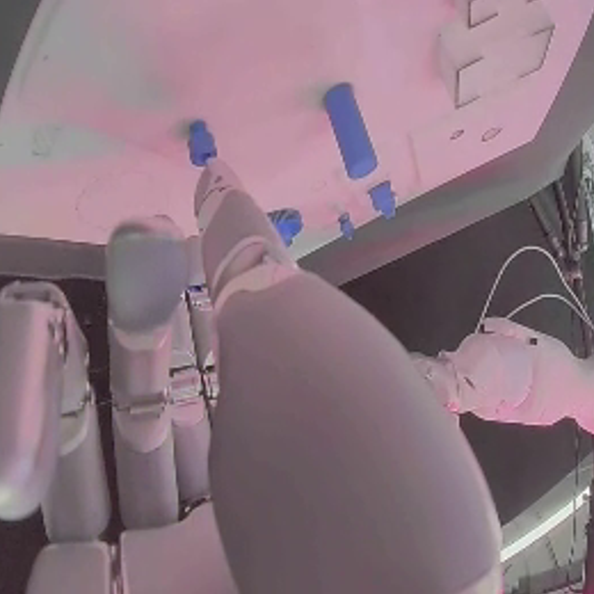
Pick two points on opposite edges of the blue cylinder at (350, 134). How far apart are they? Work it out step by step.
Actual size ≈ 4.1 cm
Opposite edges: (334, 88), (365, 174)
Apparent size = √((365 - 334)² + (174 - 88)²) = 91 px
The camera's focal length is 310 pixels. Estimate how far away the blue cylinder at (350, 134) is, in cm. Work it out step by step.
Depth = focal length × actual size / apparent size = 310 × 4.1 / 91 = 14.0 cm
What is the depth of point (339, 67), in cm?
13.6
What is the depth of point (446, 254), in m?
0.71
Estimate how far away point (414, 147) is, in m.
0.23
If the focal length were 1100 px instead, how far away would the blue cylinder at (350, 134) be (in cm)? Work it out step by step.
Depth = focal length × actual size / apparent size = 1100 × 4.1 / 91 = 49.6 cm
